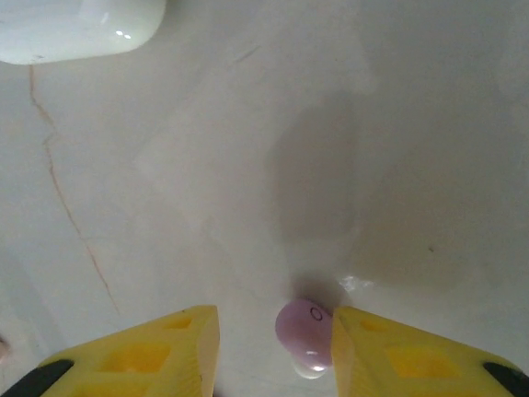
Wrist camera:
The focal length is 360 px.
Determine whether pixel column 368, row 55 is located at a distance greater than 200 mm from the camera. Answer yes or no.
No

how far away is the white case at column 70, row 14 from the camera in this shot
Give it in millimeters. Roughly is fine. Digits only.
77

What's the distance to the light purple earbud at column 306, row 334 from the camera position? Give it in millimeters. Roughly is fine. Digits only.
99

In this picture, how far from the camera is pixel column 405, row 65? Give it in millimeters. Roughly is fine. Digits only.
75

